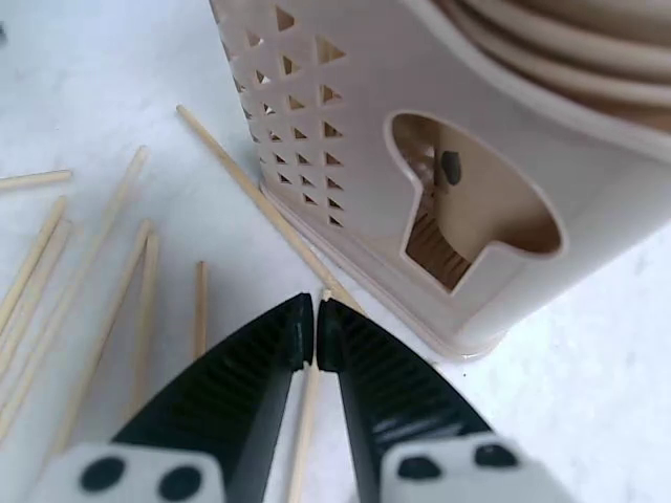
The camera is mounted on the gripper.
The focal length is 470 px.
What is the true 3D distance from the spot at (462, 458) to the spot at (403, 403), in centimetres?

Best guess: 1.9 centimetres.

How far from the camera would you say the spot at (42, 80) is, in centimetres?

The camera is 28.0 centimetres from the spot at (42, 80).

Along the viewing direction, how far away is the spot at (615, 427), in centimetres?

I'd say 19.8 centimetres.

